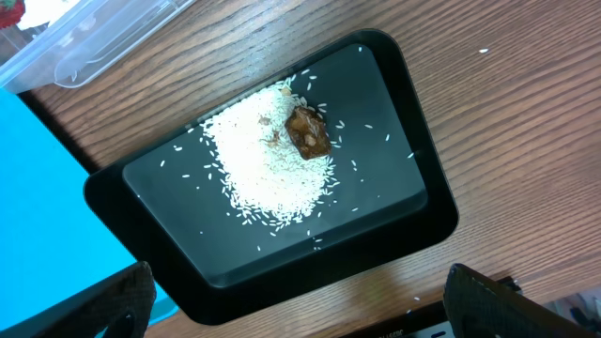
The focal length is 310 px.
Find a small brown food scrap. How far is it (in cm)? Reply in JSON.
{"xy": [305, 126], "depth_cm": 24.1}
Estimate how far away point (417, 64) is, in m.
0.243
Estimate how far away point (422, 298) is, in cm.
33.1
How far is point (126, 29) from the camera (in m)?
0.224
